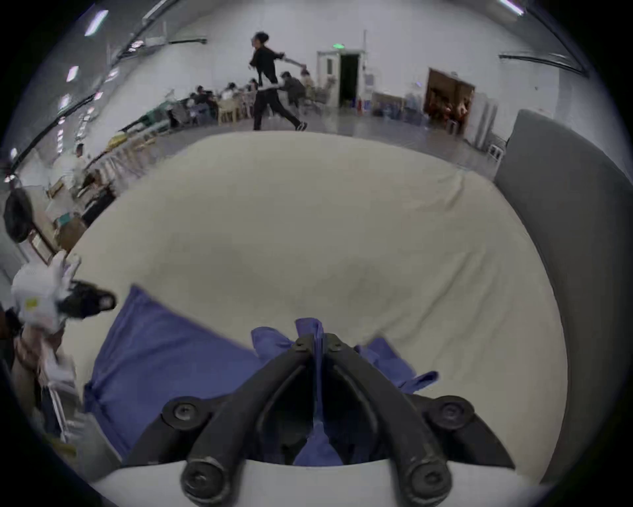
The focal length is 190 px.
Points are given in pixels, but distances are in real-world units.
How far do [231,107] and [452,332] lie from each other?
5584 millimetres

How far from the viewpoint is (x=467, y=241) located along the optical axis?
38.7 centimetres

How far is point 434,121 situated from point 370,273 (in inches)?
305.71

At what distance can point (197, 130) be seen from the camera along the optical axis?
388.1 centimetres

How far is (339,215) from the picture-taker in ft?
1.427

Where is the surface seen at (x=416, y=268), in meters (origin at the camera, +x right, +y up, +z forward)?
(0.197, -0.030, 0.336)

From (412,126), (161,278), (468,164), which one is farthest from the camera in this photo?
(412,126)

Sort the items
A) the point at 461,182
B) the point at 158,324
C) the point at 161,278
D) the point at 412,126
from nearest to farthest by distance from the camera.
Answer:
the point at 158,324, the point at 161,278, the point at 461,182, the point at 412,126

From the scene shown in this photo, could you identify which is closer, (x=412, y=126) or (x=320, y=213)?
(x=320, y=213)

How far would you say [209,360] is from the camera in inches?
8.25

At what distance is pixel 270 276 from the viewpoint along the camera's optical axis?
32.6cm

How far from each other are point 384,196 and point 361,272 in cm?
27.8

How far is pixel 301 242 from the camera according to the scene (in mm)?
378

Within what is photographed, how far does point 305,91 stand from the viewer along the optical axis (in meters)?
3.180

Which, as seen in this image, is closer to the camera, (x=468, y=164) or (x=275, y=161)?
(x=275, y=161)

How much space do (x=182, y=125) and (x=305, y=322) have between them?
7.886 meters

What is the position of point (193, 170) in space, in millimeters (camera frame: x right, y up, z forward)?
(-547, 369, 664)

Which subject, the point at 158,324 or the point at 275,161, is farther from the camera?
the point at 275,161

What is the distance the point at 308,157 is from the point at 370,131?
3314 mm

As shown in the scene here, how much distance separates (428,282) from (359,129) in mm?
3772

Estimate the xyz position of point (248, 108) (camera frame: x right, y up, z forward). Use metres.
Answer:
(-1.854, 3.927, 3.876)

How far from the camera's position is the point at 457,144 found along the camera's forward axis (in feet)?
11.676

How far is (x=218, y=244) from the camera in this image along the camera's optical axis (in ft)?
1.236
